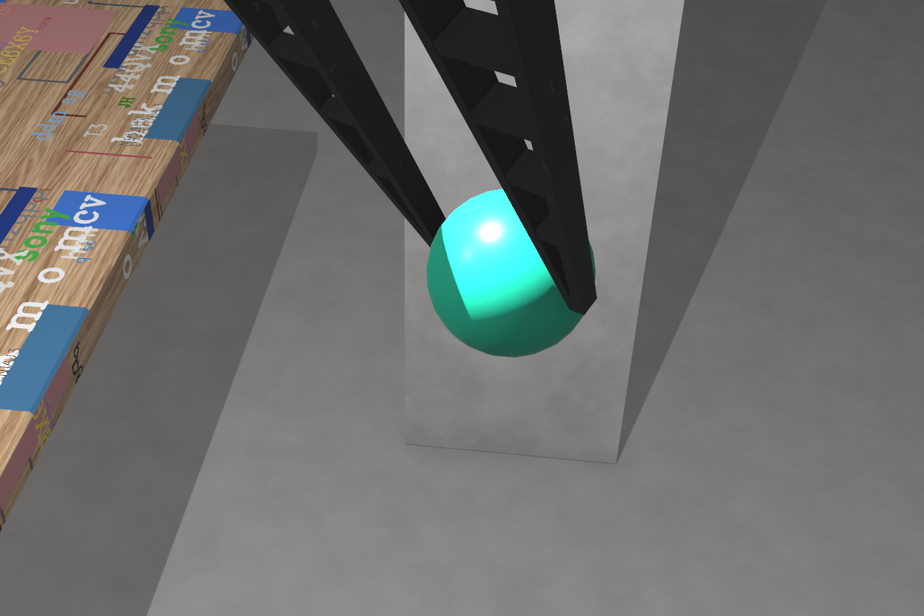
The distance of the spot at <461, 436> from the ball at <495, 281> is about 1225 mm.
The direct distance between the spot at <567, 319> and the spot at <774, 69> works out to 2119 mm.
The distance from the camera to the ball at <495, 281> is 281 mm.
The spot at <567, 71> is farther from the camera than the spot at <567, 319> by 897 mm.
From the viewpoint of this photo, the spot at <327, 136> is 2065 mm away.
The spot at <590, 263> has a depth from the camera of 273 mm.
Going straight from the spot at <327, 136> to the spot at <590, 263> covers 1830 mm.
